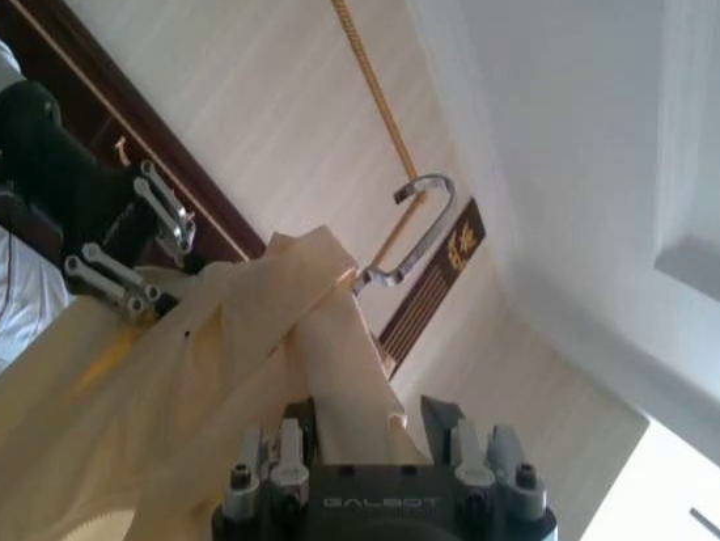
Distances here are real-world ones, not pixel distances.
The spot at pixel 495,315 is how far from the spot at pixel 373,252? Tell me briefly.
It comes to 168 cm.

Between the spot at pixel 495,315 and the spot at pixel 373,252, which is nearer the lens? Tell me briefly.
Going with the spot at pixel 373,252.

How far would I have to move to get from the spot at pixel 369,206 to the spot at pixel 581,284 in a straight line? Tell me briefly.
Estimated: 167 cm.

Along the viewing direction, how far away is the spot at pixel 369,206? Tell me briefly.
It's about 233 cm away.

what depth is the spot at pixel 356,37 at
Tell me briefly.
That's 194 cm.

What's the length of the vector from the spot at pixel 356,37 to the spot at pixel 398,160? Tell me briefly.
Straight line: 58 cm.

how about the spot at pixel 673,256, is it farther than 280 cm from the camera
no

